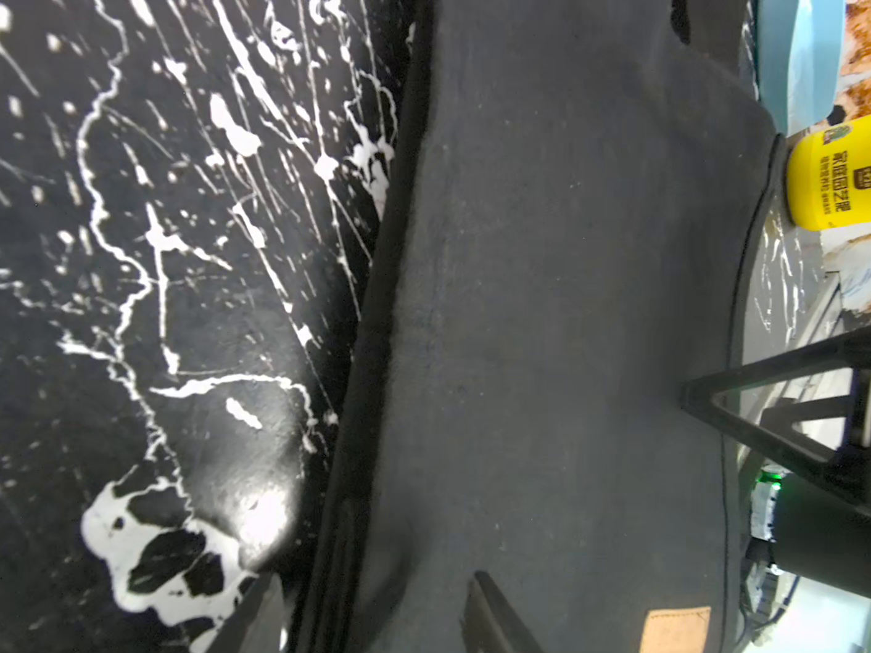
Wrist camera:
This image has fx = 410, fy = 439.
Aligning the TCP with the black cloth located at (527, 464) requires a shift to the right.
